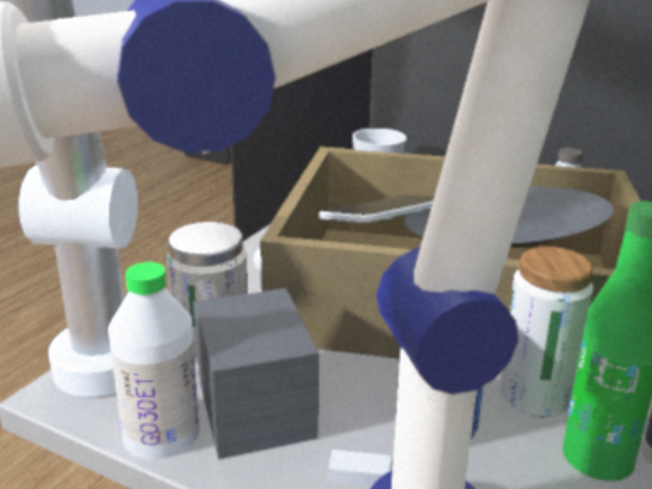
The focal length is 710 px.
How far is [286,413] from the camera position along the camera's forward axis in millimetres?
609

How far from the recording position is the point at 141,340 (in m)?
0.560

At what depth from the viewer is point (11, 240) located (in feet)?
8.796

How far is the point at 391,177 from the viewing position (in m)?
0.959

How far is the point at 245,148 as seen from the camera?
1.705 meters

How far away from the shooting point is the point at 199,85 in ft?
0.997

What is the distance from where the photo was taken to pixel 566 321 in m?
0.607

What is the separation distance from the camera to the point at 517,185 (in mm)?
394

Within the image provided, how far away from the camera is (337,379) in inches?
27.88
